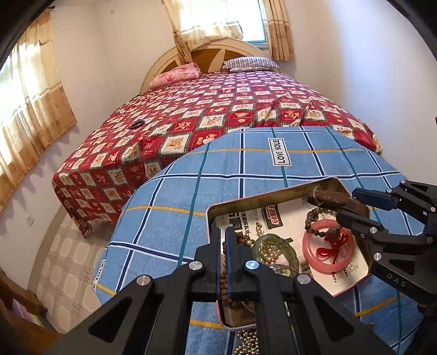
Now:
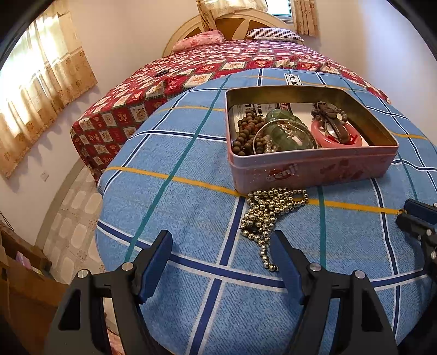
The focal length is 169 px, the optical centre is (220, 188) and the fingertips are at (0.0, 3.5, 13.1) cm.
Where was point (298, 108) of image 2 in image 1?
[286, 208]
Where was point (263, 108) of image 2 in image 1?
[248, 216]
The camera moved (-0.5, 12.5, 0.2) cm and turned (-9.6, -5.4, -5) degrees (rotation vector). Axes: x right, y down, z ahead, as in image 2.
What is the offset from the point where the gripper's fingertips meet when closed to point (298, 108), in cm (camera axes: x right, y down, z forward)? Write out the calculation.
Same point in image 1: (286, 208)
Lens distortion: too large to triangulate
Depth ≈ 22.1 cm
Right of the camera ≈ 12.1 cm
Down from the camera ≈ -12.5 cm
Offset = (right, down, depth) − fingertips = (12.1, -12.5, 22.1) − (0.0, 3.5, 13.1) = (12.1, -16.0, 9.0) cm
Between the fingers? no
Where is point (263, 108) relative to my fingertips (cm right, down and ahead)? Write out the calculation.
Same point in image 1: (248, 216)
Lens distortion: too large to triangulate
Depth ≈ 22.9 cm
Right of the camera ≈ 6.5 cm
Down from the camera ≈ -12.0 cm
Offset = (right, down, depth) − fingertips = (6.5, -12.0, 22.9) − (0.0, 3.5, 13.1) = (6.5, -15.5, 9.8) cm
Between the fingers? no
